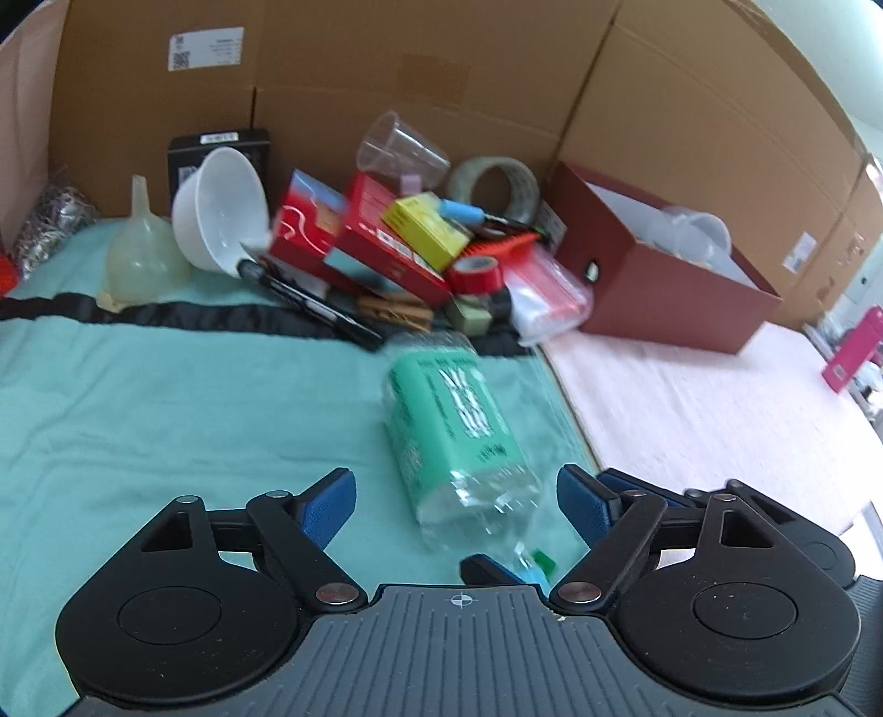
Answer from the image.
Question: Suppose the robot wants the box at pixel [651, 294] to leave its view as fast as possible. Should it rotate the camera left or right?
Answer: left

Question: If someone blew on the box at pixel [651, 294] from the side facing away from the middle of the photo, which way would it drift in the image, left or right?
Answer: left

